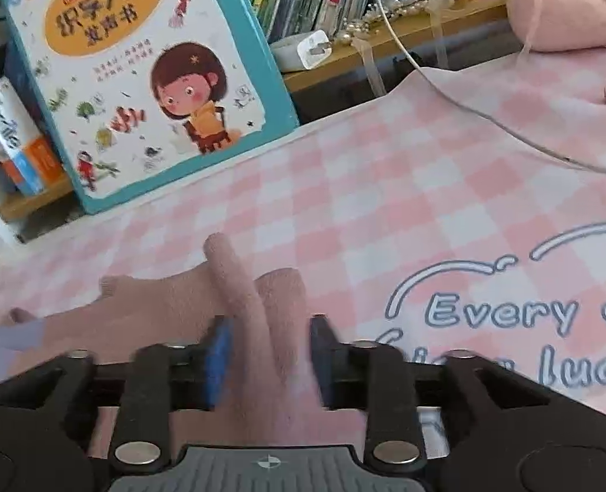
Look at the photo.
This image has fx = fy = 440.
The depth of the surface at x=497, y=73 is 12 in.
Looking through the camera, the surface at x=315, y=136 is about 14 in away.
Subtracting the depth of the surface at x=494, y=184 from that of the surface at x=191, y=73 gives 6 in.
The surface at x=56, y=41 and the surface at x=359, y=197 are 13 in apart.
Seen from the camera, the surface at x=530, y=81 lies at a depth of 11 in.
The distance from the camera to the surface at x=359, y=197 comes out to 10 in.
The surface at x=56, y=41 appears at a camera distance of 14 in.
